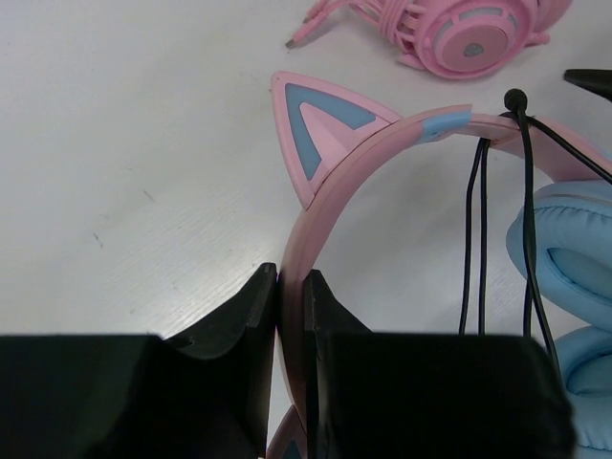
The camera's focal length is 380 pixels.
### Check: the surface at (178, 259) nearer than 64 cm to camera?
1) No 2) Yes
2) Yes

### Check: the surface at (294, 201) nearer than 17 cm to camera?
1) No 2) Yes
1) No

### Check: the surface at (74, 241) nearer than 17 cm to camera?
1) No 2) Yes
1) No

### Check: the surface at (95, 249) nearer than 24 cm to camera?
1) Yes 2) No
2) No

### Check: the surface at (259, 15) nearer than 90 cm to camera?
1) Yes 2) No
1) Yes

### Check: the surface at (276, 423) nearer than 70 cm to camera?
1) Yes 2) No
1) Yes

